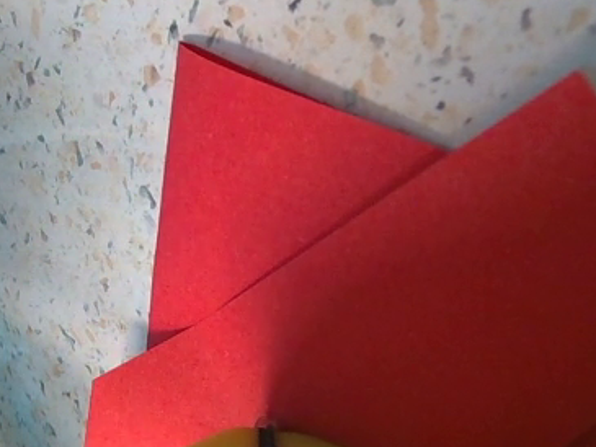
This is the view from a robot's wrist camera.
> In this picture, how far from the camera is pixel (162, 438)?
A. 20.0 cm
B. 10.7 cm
B
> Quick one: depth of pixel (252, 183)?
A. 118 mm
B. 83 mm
B
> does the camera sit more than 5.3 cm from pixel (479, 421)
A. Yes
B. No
A
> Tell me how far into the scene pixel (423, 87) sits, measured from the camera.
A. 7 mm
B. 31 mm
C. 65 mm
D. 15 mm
C
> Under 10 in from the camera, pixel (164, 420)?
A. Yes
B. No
A
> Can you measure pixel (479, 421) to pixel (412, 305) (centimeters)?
1.4 cm
